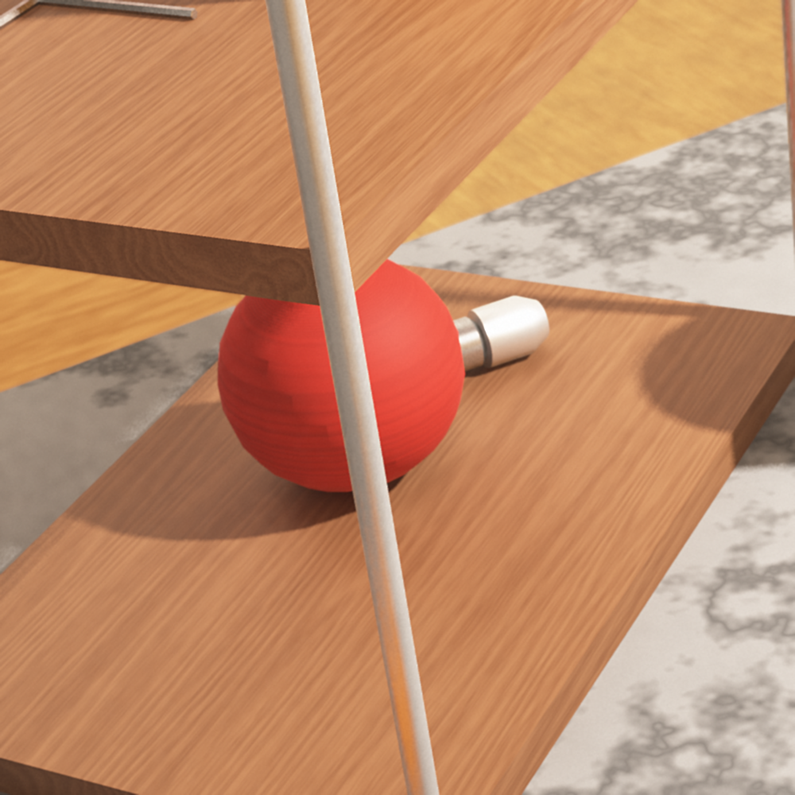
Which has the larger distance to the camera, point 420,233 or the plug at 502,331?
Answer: point 420,233
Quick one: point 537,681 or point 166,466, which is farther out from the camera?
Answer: point 166,466
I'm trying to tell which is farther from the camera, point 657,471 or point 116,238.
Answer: point 657,471
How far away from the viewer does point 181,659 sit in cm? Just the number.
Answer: 70.4
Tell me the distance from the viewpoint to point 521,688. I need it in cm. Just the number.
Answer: 67.0
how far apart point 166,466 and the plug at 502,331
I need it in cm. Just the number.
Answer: 12.7
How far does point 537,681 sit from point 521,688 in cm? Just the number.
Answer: 0.5
